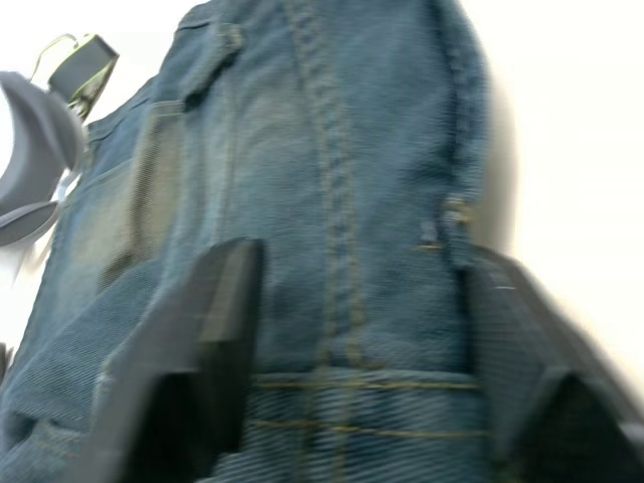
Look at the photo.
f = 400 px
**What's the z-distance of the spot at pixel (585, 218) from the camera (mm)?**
Seen from the camera, the spot at pixel (585, 218) lies at a depth of 92 mm.

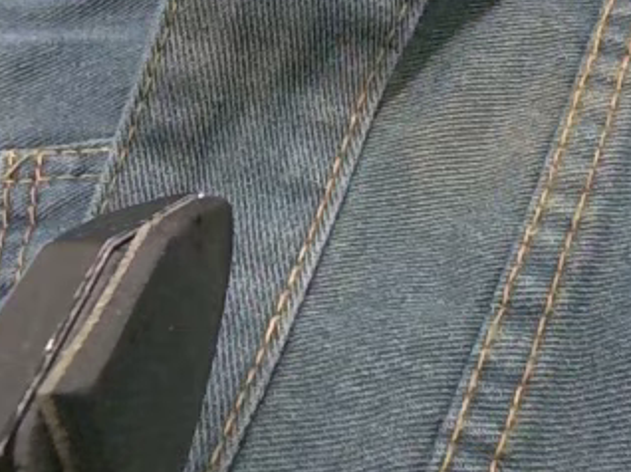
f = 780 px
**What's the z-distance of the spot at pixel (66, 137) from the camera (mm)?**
Seen from the camera, the spot at pixel (66, 137) lies at a depth of 171 mm.

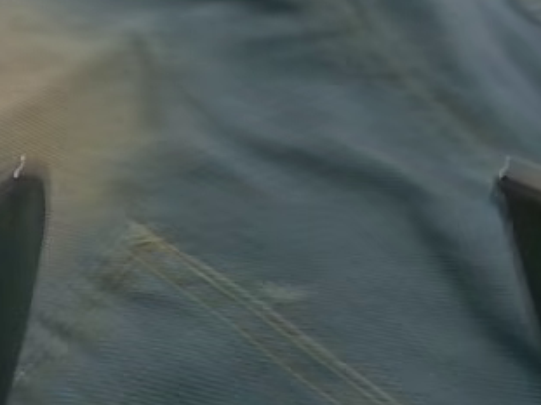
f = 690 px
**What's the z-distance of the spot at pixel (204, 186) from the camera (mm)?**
Seen from the camera, the spot at pixel (204, 186) lies at a depth of 172 mm.

